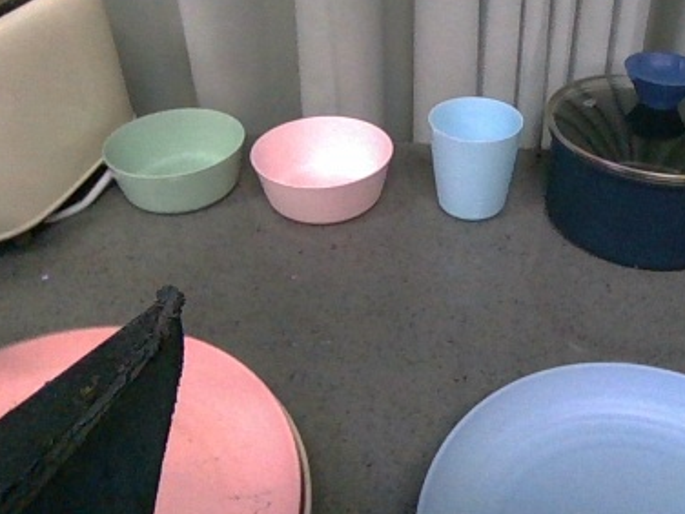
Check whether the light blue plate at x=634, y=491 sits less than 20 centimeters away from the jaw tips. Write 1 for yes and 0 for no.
0
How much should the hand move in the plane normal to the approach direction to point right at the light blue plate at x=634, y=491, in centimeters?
right: 10.6 / down: 27.1
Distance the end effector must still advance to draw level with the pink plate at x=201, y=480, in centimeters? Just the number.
16.4
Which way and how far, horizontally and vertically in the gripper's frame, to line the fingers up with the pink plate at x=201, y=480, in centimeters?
left: 12.1 / down: 26.1
